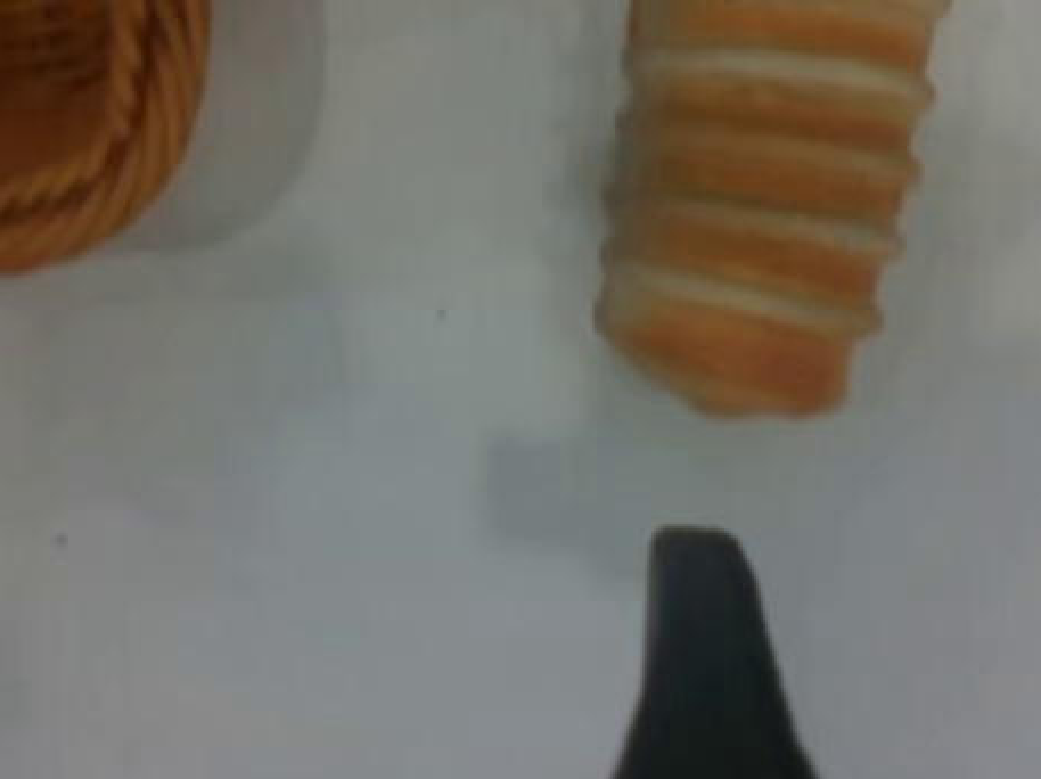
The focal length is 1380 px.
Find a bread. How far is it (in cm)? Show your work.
Location: (791, 1)
Opposite edges: (630, 41), (929, 88)
Span in the image = √((929 - 630)² + (88 - 41)²) = 303 px
Physical span ≈ 6.1 cm
Depth = focal length · physical span / span in the image = 1380 · 6.1 / 303 = 27.8 cm
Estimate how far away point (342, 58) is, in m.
0.316
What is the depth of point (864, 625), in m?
0.314
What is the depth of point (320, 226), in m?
0.317
